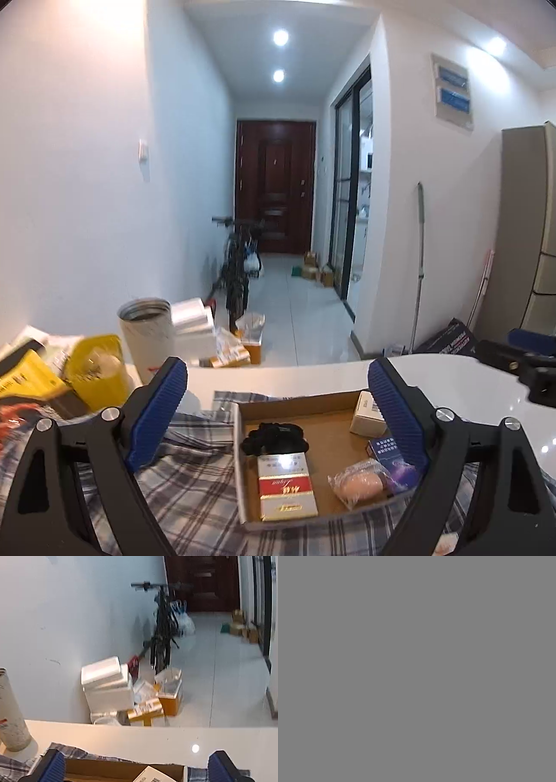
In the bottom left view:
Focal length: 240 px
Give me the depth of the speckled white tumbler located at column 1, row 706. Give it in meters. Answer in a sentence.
In this image, the depth of the speckled white tumbler located at column 1, row 706 is roughly 0.389 m.
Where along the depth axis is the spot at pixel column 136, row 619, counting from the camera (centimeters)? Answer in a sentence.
Relative to the camera, the spot at pixel column 136, row 619 sits at a depth of 246.3 cm.
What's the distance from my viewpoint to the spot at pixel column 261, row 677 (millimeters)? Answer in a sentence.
From the viewpoint of this photo, the spot at pixel column 261, row 677 is 1922 mm away.
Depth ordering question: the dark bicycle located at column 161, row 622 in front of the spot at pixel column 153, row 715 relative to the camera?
Nope.
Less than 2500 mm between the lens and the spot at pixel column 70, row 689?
Yep.
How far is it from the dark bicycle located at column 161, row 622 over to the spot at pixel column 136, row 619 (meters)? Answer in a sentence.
The 3D distance between the dark bicycle located at column 161, row 622 and the spot at pixel column 136, row 619 comes to 0.275 m.
